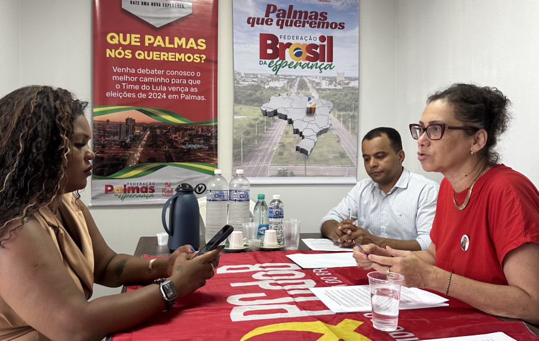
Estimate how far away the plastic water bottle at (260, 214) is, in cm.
221.5
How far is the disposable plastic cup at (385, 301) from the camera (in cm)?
101.7
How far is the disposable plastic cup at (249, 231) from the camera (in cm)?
201.2
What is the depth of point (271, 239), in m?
1.93
